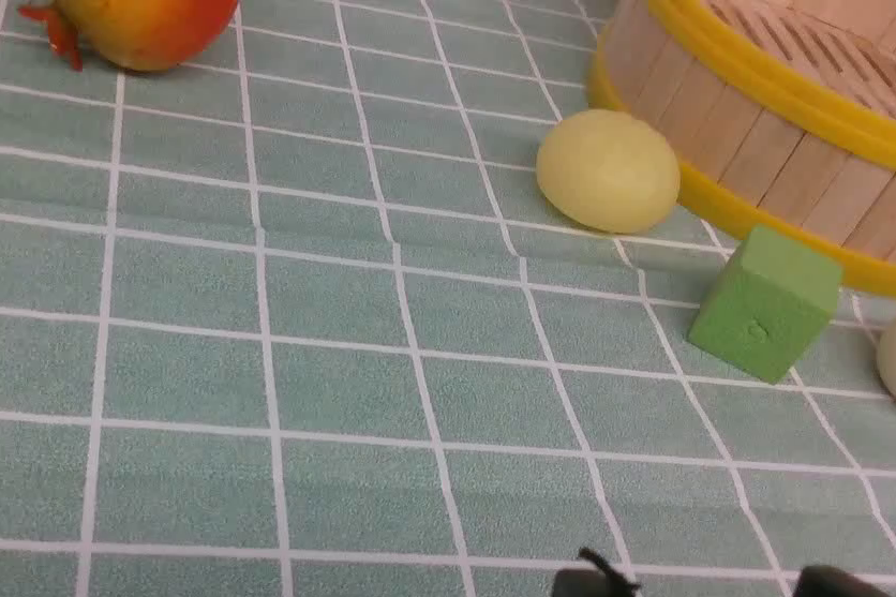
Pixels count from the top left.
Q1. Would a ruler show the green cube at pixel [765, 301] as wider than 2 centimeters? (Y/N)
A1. Y

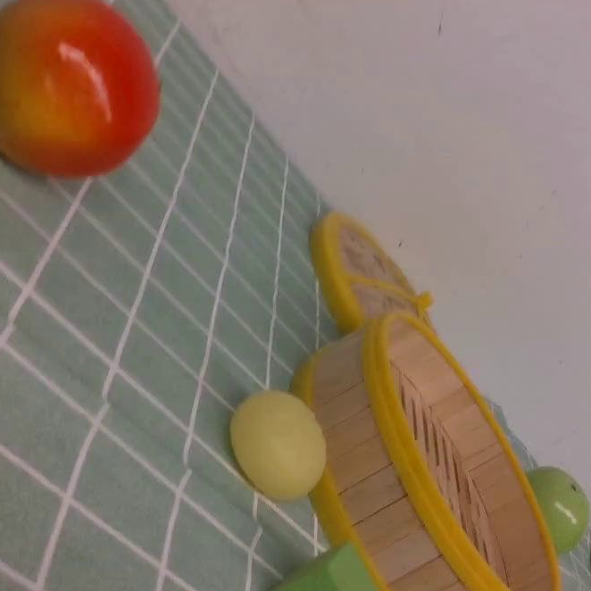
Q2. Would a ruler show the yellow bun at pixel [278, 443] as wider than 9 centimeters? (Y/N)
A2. N

